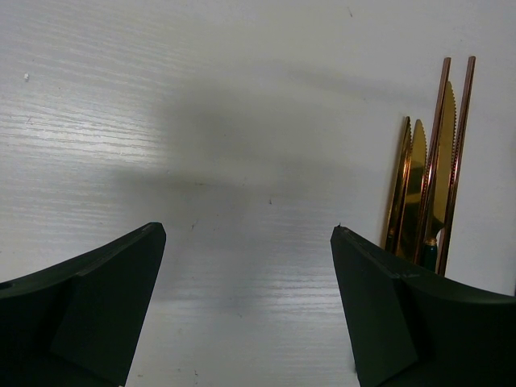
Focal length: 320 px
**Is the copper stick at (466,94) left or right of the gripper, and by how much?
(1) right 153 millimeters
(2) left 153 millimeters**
1

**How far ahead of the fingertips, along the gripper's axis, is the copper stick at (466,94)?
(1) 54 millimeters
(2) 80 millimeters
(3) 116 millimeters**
3

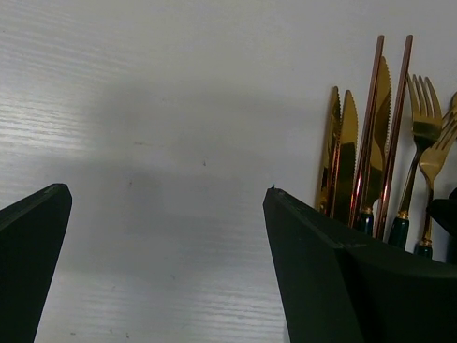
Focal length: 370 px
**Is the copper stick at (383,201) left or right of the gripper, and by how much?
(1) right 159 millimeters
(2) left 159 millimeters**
1

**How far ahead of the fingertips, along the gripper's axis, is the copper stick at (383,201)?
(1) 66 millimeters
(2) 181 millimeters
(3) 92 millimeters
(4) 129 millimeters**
1

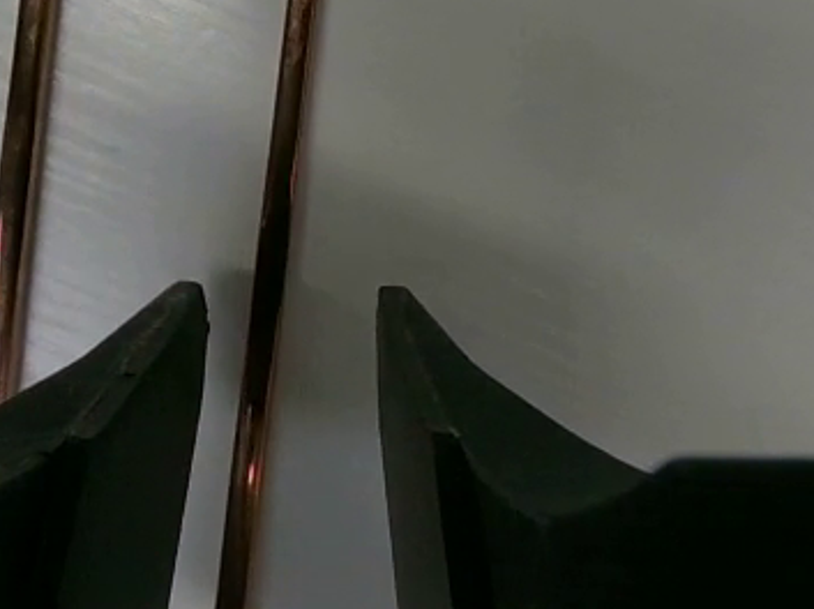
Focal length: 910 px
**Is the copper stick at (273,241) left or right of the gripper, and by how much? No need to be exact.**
left 3 millimeters

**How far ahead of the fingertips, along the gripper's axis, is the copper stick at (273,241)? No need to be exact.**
12 millimeters

